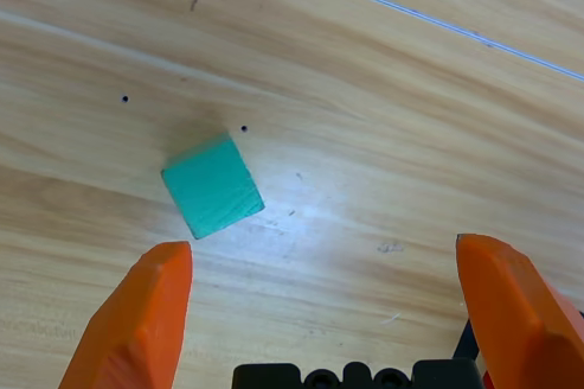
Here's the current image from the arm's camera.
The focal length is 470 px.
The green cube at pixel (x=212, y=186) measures 41 millimeters across.
